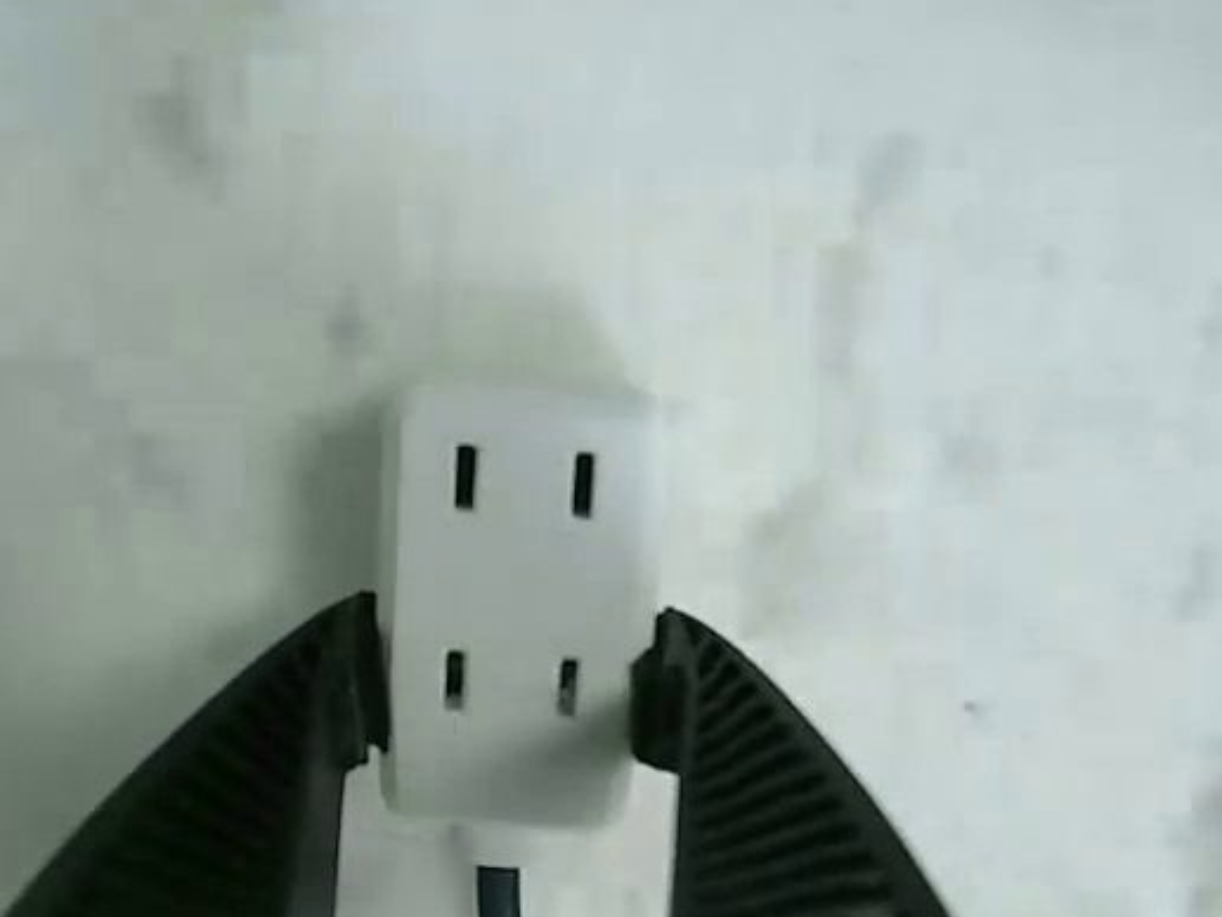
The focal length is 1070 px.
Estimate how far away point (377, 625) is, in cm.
12.8
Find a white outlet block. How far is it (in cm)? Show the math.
Location: (518, 582)
Edge pixels: (515, 387), (527, 826)
Span in the image = √((527 − 515)² + (826 − 387)²) = 439 px
Real span ≈ 5.3 cm
Depth = focal length × real span / span in the image = 1070 × 5.3 / 439 = 12.9 cm
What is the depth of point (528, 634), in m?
0.122
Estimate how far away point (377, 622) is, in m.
0.128
